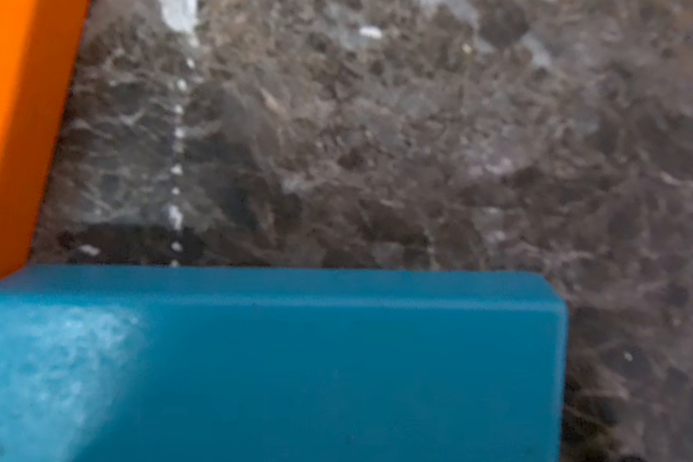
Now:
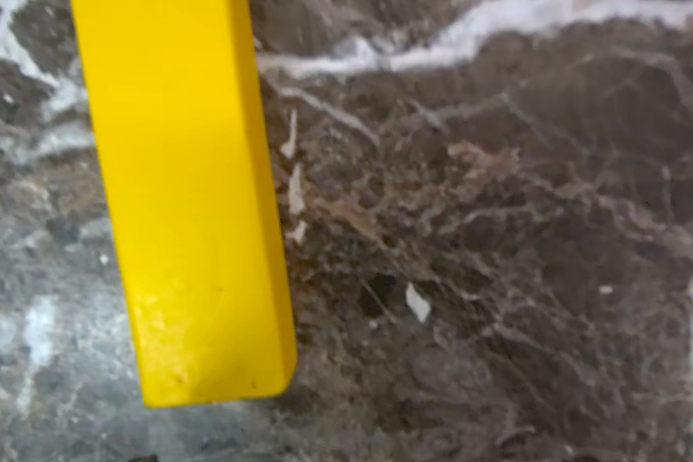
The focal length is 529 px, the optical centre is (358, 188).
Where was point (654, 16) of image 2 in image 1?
out of view
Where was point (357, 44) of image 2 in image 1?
out of view
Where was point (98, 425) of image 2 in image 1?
out of view
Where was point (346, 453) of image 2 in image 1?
out of view
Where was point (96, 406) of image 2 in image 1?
out of view
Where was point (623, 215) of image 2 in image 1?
out of view
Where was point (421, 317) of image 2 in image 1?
out of view
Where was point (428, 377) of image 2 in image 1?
out of view
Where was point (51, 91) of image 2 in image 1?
out of view
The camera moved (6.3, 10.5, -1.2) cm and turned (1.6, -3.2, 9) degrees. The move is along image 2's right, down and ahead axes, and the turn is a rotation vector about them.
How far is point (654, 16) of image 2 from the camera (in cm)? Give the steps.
In image 1: out of view, so can't triangulate
Depth by eye: about 10.4 cm
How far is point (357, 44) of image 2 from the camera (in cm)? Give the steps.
In image 1: out of view, so can't triangulate
Depth by eye: about 10.9 cm
